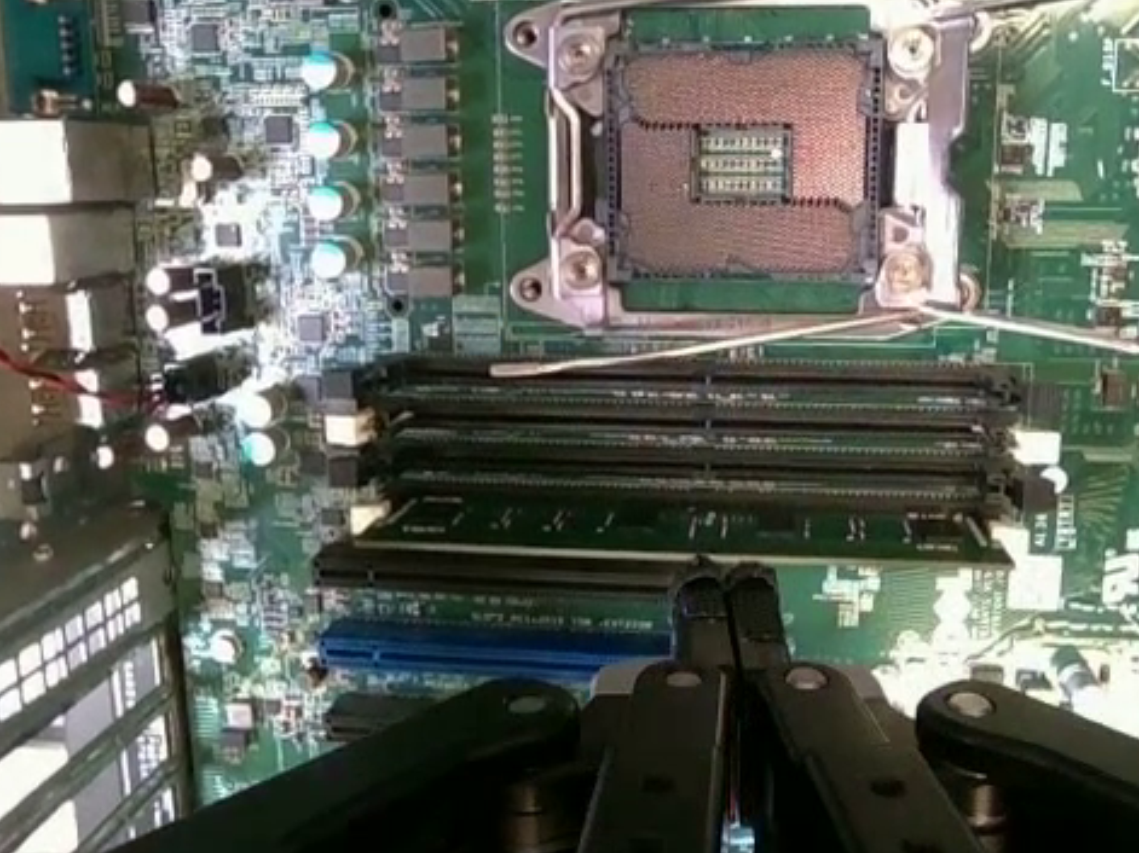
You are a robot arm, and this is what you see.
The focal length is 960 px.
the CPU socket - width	0.059 m
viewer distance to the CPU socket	0.206 m
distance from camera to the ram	0.217 m
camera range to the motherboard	0.200 m
